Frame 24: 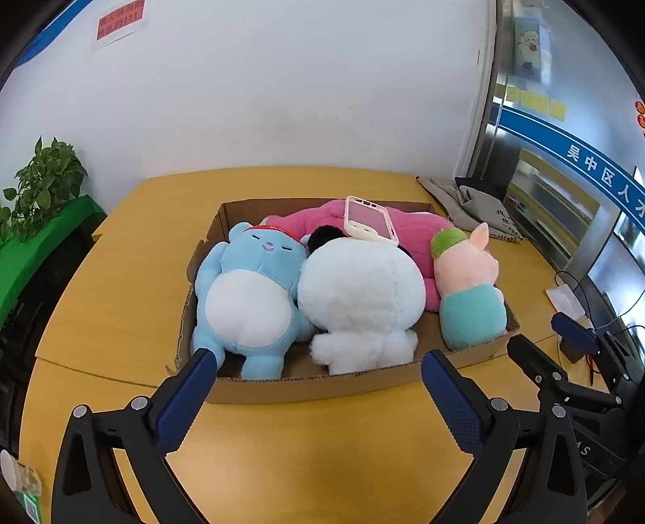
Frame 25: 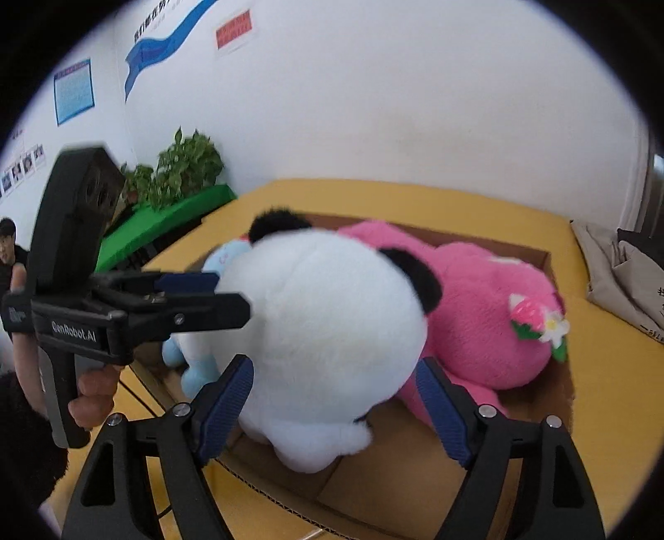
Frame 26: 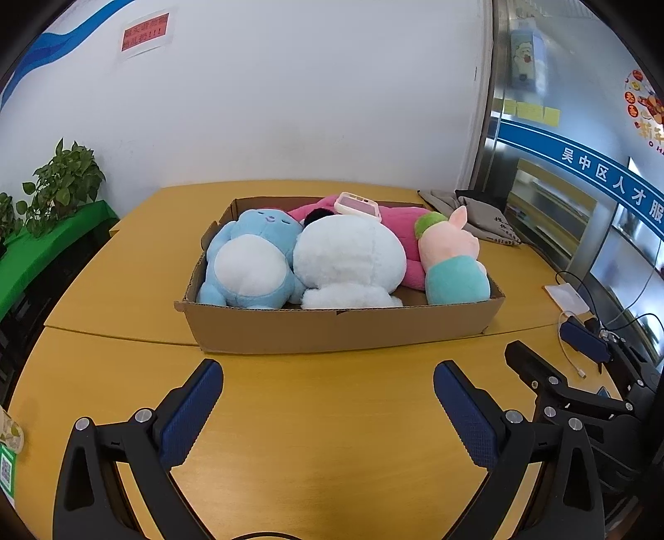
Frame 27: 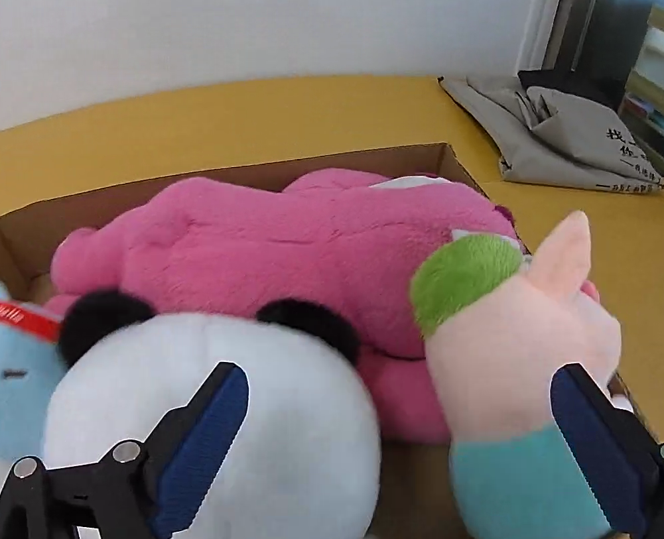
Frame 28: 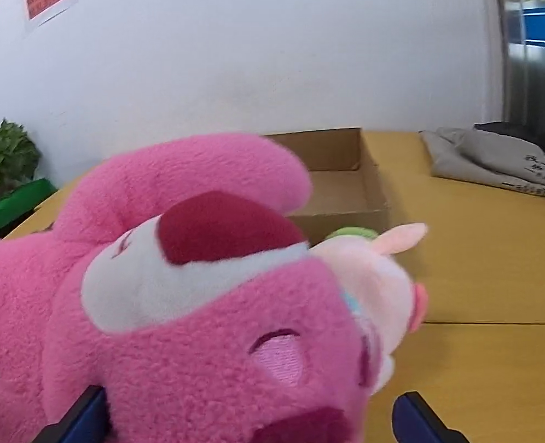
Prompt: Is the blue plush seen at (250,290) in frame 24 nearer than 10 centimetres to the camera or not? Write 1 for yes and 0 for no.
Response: 0

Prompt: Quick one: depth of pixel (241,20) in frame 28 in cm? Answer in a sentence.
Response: Pixel (241,20) in frame 28 lies at roughly 87.5 centimetres from the camera.

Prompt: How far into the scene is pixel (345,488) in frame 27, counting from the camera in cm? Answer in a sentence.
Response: Looking through the camera, pixel (345,488) in frame 27 is about 14.6 centimetres away.

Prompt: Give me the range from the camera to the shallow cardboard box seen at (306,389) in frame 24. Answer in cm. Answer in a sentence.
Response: Looking through the camera, the shallow cardboard box seen at (306,389) in frame 24 is about 23.6 centimetres away.

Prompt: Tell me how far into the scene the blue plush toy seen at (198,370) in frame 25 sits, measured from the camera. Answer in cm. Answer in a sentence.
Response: The depth of the blue plush toy seen at (198,370) in frame 25 is 23.4 centimetres.

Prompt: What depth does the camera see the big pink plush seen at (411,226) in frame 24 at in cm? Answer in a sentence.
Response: Looking through the camera, the big pink plush seen at (411,226) in frame 24 is about 38.6 centimetres away.

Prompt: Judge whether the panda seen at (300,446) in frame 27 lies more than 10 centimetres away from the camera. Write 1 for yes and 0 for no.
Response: 1

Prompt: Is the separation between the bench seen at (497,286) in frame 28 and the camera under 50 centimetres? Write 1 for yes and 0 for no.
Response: 1

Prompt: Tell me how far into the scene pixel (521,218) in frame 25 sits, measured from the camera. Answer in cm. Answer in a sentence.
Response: Pixel (521,218) in frame 25 has a depth from the camera of 50.6 centimetres.

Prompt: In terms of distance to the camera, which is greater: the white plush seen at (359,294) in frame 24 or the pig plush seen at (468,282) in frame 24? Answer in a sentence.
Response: Measured from the camera, the farther of the white plush seen at (359,294) in frame 24 and the pig plush seen at (468,282) in frame 24 is the pig plush.

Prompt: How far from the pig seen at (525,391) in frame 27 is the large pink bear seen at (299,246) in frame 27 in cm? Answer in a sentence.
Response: Going straight from the large pink bear seen at (299,246) in frame 27 to the pig seen at (525,391) in frame 27 covers 15.2 centimetres.

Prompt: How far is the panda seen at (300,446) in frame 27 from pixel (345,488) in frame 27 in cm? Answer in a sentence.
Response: The direct distance between the panda seen at (300,446) in frame 27 and pixel (345,488) in frame 27 works out to 2.8 centimetres.

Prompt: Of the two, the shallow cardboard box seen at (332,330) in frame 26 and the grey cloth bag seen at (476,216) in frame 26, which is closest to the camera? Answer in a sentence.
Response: Of the shallow cardboard box seen at (332,330) in frame 26 and the grey cloth bag seen at (476,216) in frame 26, the shallower in depth is the shallow cardboard box.

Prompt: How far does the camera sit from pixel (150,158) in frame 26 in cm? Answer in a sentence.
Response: Looking through the camera, pixel (150,158) in frame 26 is about 77.1 centimetres away.

